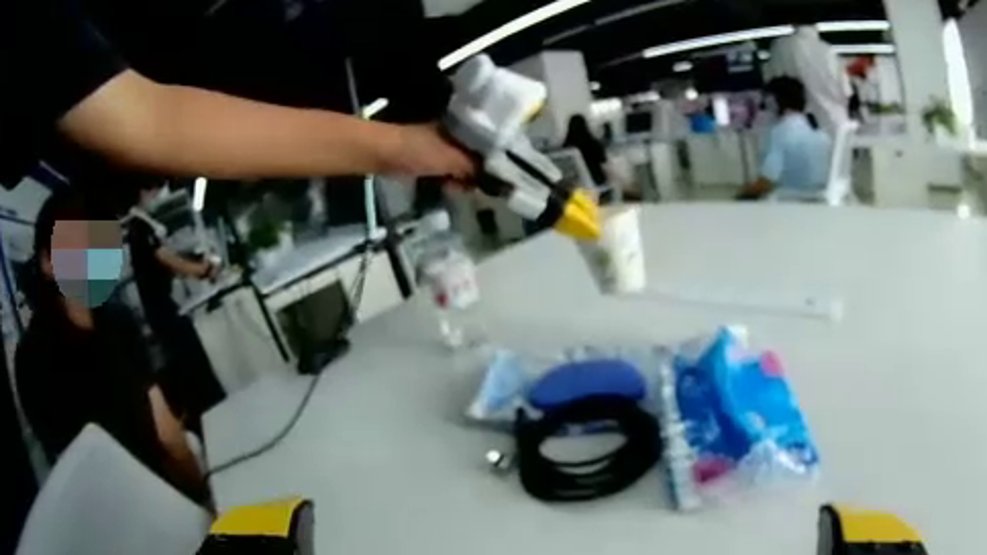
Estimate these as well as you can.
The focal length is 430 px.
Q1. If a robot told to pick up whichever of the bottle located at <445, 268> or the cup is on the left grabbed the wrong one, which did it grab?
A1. the cup

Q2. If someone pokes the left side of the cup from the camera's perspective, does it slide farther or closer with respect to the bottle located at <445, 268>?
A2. farther

